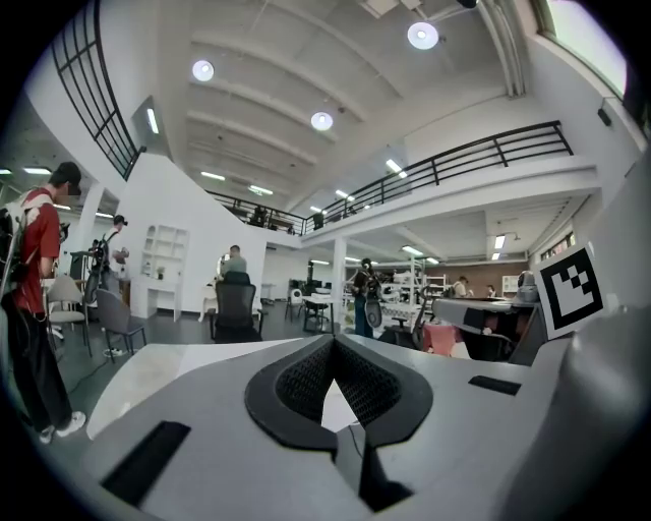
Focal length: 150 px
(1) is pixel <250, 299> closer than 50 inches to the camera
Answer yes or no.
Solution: no
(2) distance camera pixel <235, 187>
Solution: 6822 millimetres
